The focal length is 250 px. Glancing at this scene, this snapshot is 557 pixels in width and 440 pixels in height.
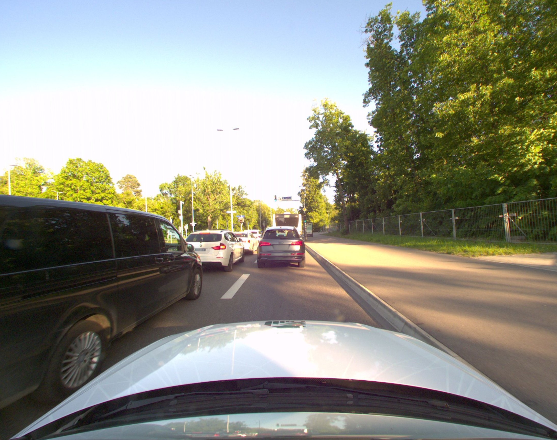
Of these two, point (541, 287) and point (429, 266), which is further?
point (429, 266)

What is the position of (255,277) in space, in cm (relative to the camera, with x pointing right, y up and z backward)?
(-74, -180, -789)

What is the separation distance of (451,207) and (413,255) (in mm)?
9446

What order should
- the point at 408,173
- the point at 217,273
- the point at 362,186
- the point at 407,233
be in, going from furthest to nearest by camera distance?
1. the point at 362,186
2. the point at 408,173
3. the point at 407,233
4. the point at 217,273

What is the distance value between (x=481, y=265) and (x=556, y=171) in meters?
8.67

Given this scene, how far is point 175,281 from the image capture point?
173 inches

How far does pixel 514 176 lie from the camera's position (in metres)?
12.3

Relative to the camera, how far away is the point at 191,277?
17.0 ft

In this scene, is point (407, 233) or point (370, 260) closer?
point (370, 260)

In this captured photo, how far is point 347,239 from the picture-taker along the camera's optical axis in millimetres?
24498

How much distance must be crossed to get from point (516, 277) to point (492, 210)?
1015 cm

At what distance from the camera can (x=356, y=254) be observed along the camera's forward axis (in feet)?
38.5

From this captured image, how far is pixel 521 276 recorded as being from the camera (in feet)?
18.4

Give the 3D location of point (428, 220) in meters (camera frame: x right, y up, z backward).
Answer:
(11.97, -0.02, -19.71)

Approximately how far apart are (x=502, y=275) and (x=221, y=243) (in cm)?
787

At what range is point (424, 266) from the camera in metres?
7.69

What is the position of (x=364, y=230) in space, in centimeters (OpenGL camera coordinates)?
(1111, -141, -3204)

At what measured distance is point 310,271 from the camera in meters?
8.68

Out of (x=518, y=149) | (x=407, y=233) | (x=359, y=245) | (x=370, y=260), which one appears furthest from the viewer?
(x=407, y=233)

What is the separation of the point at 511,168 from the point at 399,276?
1133 cm

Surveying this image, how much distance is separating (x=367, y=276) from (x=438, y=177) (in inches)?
508

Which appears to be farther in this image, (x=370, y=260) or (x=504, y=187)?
(x=504, y=187)

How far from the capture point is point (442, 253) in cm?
1041
